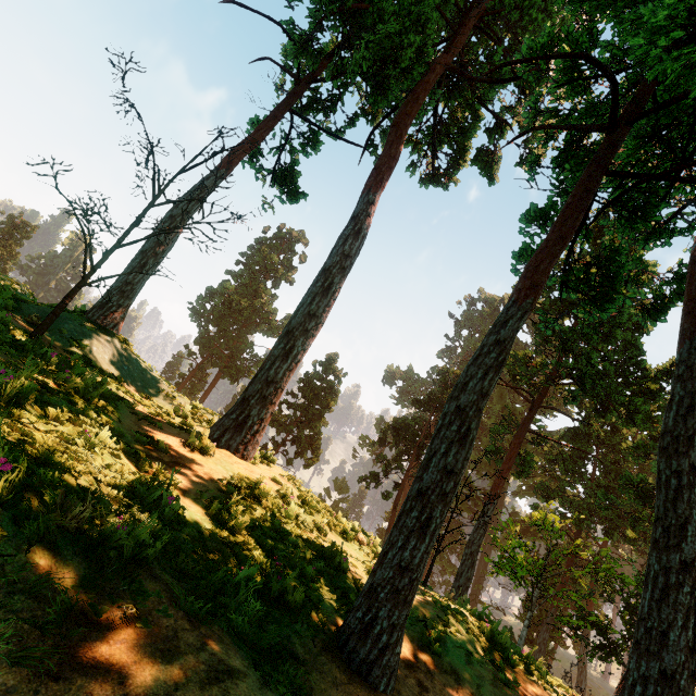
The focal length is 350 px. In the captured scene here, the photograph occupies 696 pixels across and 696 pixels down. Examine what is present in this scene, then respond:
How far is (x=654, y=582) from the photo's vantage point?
8875 mm

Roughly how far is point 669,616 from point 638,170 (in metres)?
11.8

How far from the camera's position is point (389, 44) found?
45.2 ft

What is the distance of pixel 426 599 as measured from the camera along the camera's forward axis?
809cm

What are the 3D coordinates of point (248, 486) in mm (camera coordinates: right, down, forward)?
(-2271, 3164, 7941)

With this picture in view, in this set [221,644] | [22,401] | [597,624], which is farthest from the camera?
[597,624]

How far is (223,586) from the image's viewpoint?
384 centimetres

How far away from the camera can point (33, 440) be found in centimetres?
337

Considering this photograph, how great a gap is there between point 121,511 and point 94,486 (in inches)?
21.3

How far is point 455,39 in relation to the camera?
54.0ft

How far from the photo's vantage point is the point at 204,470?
7461mm

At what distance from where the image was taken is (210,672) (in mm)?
2324

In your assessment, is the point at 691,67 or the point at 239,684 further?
the point at 691,67

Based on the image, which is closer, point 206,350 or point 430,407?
point 430,407

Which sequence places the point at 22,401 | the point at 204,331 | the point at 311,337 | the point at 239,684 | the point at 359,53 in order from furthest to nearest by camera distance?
the point at 204,331
the point at 359,53
the point at 311,337
the point at 22,401
the point at 239,684

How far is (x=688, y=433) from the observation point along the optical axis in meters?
9.84

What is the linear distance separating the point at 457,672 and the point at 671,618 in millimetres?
6368

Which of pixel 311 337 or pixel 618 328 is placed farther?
pixel 618 328

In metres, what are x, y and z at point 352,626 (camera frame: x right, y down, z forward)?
(0.06, 3.65, 4.56)

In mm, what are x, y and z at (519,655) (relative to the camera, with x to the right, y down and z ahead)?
(3995, 7166, 8117)

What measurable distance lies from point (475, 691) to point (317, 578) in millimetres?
3207

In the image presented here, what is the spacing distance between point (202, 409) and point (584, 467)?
3555cm

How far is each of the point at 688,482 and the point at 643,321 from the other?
1102 cm
